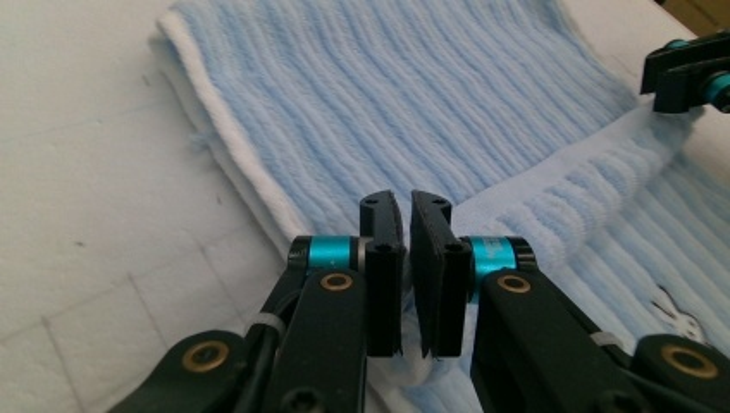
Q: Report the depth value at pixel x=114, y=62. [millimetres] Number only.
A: 136
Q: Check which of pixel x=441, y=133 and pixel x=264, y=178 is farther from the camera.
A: pixel x=441, y=133
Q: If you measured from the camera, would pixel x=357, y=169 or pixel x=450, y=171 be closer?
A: pixel x=357, y=169
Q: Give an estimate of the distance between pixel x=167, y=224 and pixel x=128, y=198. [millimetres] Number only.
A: 14
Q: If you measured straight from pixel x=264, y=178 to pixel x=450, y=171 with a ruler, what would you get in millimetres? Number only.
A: 81
